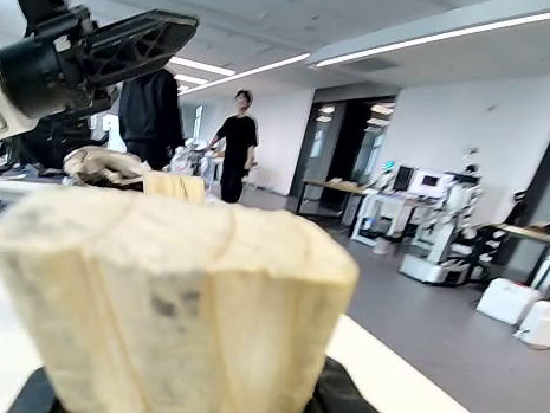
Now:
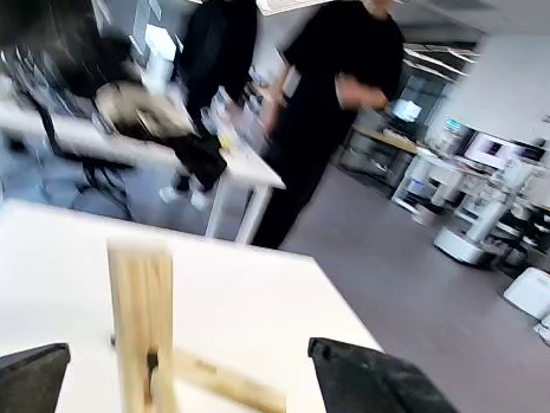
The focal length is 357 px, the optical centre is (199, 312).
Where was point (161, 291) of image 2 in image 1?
moved
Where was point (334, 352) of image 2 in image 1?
on the gripper
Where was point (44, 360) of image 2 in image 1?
on the gripper
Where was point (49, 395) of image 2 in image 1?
on the gripper
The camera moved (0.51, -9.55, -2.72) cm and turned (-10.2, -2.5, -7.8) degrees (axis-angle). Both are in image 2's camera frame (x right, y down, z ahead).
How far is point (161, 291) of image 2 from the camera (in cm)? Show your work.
In image 1: it moved, so can't triangulate
Depth by eye ~ 20.9 cm
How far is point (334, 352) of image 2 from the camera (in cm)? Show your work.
In image 1: it moves with the camera, so can't triangulate
Depth by eye ~ 8.9 cm
